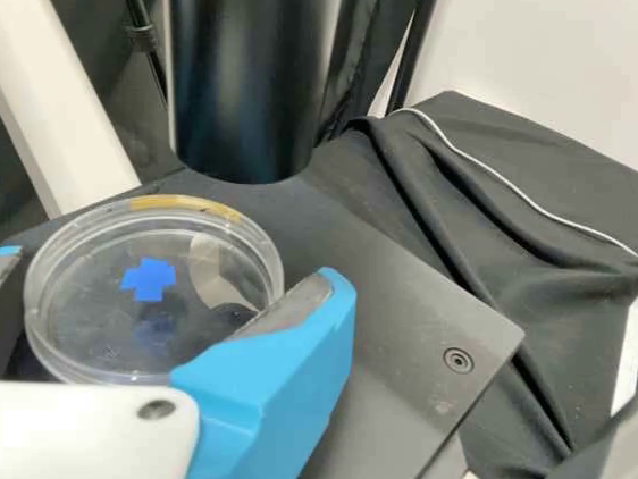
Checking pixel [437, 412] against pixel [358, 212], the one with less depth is pixel [437, 412].
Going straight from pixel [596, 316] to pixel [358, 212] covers 27.7 cm.
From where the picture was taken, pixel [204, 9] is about 11.9 cm away.
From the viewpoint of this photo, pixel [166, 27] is 13.2 cm away.
